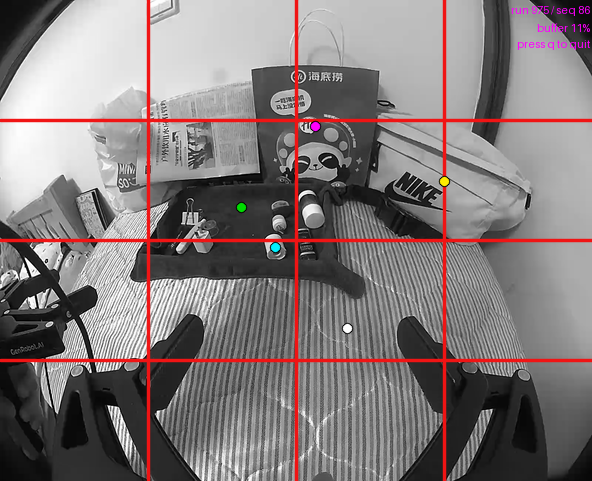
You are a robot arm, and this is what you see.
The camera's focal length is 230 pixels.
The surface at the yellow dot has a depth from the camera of 32.9cm.
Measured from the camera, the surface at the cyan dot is 33.8cm away.
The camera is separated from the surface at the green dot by 45.3cm.
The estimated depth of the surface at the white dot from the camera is 27.9cm.
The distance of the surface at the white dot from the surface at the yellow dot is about 29.7cm.
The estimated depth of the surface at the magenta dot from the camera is 38.4cm.
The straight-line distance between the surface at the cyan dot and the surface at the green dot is 16.5cm.
